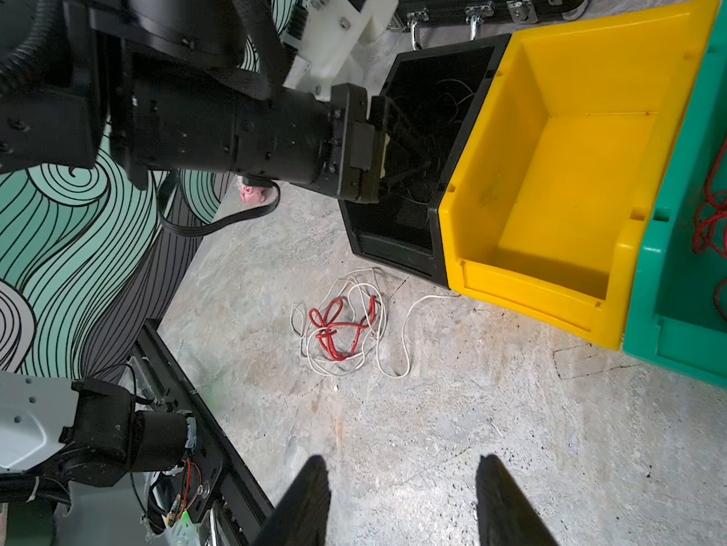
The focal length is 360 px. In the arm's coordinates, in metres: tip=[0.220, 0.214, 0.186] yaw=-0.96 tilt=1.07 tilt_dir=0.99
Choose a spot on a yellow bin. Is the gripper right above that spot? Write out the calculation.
Yellow bin: at (554, 185)
Spot straight below the gripper: (556, 470)
Error right in the image ≈ 0.037 m
Error up in the image ≈ 0.188 m
Image right, in the arm's axes = (cos(yaw), sin(yaw)) = (cos(-0.96), sin(-0.96)) = (0.574, -0.819)
Image up, in the arm's axes = (-sin(yaw), cos(yaw)) = (0.819, 0.574)
Move = error right × image right + error up × image up = 0.037 × (0.574, -0.819) + 0.188 × (0.819, 0.574) = (0.175, 0.078) m
Target = tip + move = (0.220, 0.214) + (0.175, 0.078) = (0.395, 0.292) m
Length of the move = √(0.175² + 0.078²) = 0.192 m
Lined up (within 0.02 m)? 0.192 ≥ 0.02, so no
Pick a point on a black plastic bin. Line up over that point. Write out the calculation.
Black plastic bin: at (440, 80)
Spot straight below the gripper: (556, 470)
Error right in the image ≈ -0.031 m
Error up in the image ≈ 0.303 m
Image right, in the arm's axes = (cos(yaw), sin(yaw)) = (cos(-0.96), sin(-0.96)) = (0.574, -0.819)
Image up, in the arm's axes = (-sin(yaw), cos(yaw)) = (0.819, 0.574)
Move = error right × image right + error up × image up = -0.031 × (0.574, -0.819) + 0.303 × (0.819, 0.574) = (0.230, 0.199) m
Target = tip + move = (0.220, 0.214) + (0.230, 0.199) = (0.450, 0.413) m
Length of the move = √(0.230² + 0.199²) = 0.304 m
Lined up before moving (within 0.02 m)? 0.304 ≥ 0.02, so no
